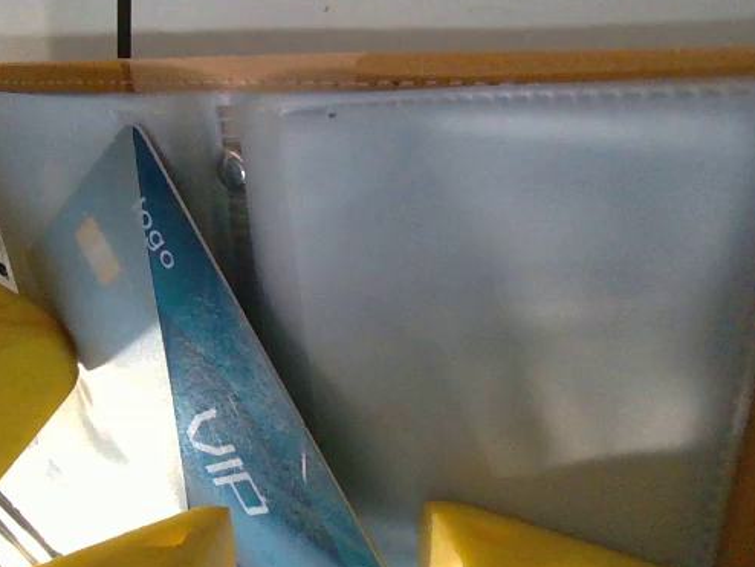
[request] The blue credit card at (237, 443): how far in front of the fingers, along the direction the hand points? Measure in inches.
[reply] 0.6in.
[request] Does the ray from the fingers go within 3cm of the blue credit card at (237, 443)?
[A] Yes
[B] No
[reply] A
